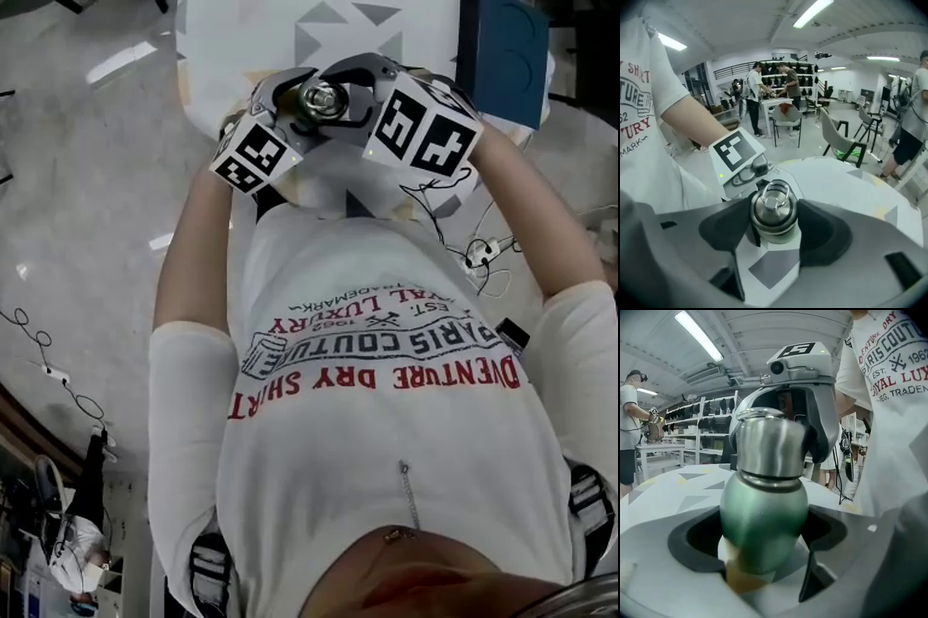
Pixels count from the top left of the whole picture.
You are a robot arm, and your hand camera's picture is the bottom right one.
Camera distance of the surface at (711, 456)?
Roughly 220.7 cm.
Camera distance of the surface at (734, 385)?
Roughly 195.8 cm.
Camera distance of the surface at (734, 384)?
Roughly 193.3 cm.
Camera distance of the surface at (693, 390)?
Roughly 179.8 cm.
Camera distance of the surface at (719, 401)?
Roughly 159.7 cm.
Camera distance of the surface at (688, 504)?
Roughly 12.5 cm.
